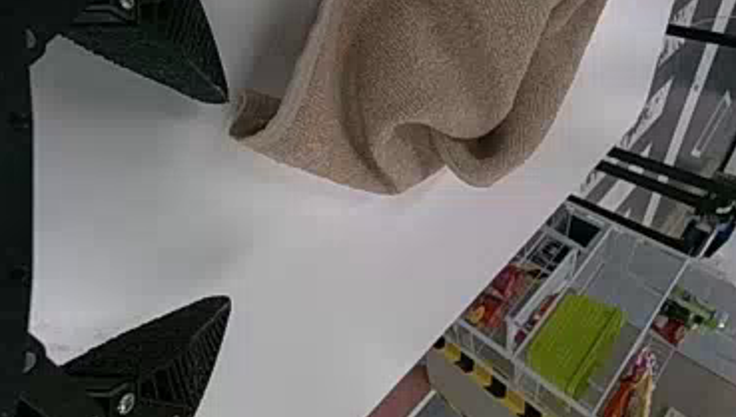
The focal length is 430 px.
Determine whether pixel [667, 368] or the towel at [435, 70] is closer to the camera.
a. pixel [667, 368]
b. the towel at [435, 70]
b
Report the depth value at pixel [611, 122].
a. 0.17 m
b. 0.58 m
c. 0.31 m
b
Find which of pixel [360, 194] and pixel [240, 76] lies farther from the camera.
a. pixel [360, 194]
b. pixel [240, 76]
a
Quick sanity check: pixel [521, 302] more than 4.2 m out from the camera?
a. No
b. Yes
a
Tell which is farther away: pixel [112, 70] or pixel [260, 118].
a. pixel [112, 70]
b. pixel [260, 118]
b
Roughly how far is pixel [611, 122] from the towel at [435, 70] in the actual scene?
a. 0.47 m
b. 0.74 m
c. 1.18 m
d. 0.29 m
a
